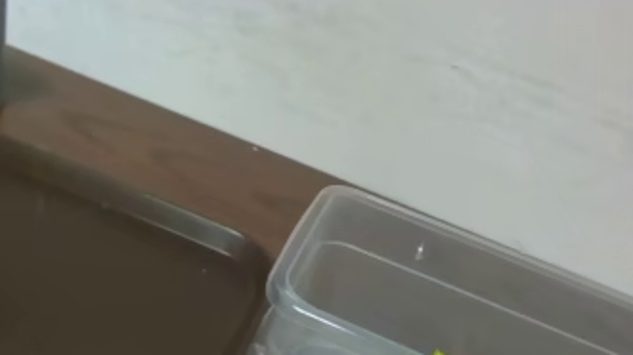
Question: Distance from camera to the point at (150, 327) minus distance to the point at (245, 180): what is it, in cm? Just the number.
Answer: -21.6

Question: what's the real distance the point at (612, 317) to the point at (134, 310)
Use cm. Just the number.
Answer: 27.1

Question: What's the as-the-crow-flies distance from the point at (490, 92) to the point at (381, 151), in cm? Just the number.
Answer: 11.3

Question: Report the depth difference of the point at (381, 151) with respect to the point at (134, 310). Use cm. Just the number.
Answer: 26.4

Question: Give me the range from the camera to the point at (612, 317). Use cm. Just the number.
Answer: 35.1

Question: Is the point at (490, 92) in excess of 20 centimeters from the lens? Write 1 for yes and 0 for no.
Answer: 1

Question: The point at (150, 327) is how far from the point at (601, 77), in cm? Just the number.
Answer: 43.4

